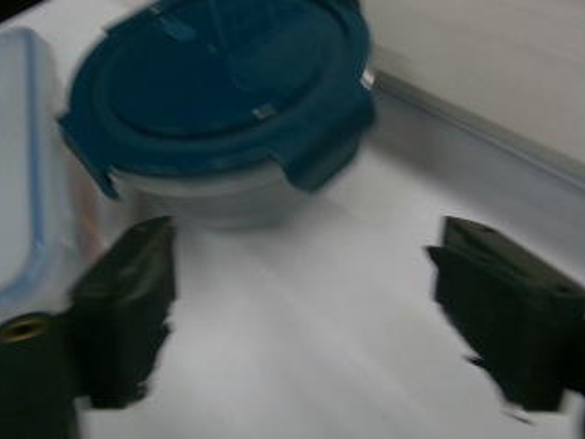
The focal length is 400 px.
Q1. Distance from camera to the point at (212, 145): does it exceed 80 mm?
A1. yes

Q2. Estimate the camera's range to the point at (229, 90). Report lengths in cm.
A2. 17.1 cm

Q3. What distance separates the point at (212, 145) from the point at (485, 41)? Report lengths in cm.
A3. 19.7 cm

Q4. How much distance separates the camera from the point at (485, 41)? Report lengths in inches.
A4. 9.9 in

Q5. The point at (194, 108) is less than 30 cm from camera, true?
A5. yes

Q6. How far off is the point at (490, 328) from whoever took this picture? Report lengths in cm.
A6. 8.0 cm

